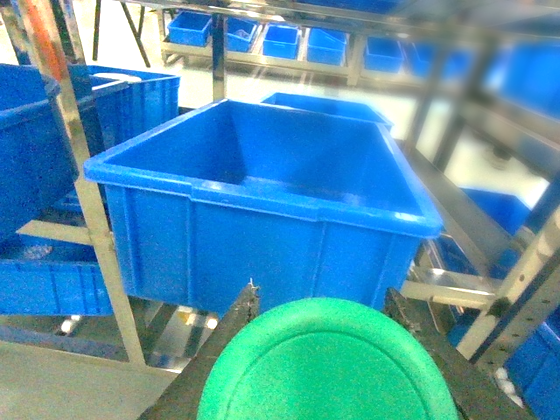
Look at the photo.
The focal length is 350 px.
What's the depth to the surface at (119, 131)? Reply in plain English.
Looking through the camera, the surface at (119, 131) is about 31.1 inches away.

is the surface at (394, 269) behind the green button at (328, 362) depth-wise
Yes

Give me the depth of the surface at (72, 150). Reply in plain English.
The surface at (72, 150) appears at a camera distance of 18.5 inches.

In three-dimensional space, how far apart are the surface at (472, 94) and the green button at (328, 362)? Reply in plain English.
The direct distance between the surface at (472, 94) and the green button at (328, 362) works out to 44.6 inches.

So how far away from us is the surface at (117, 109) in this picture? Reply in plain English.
Judging by eye, the surface at (117, 109) is 30.2 inches from the camera.

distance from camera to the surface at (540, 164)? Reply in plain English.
The depth of the surface at (540, 164) is 27.1 inches.

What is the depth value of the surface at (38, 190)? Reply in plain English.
The surface at (38, 190) sits 21.4 inches from the camera.

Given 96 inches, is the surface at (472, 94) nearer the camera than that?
Yes

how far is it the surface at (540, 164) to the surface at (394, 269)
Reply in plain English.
The vector from the surface at (540, 164) to the surface at (394, 269) has a length of 21.2 inches.

